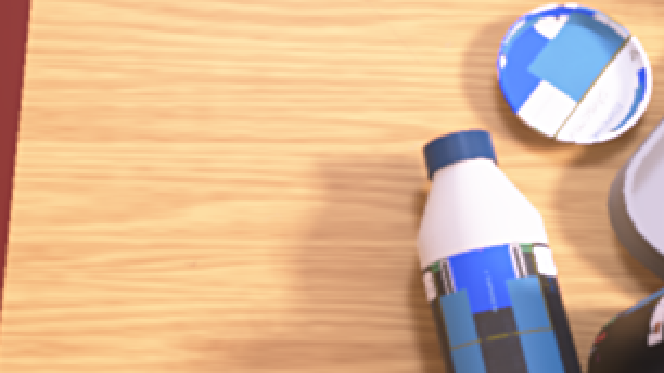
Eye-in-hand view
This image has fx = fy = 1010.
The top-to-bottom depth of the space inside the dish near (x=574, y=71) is 0.9 cm.
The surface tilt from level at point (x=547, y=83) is 0 deg.
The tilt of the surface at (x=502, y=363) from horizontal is 23 deg.
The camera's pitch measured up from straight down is 20 deg.
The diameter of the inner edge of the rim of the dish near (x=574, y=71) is 6.7 cm.
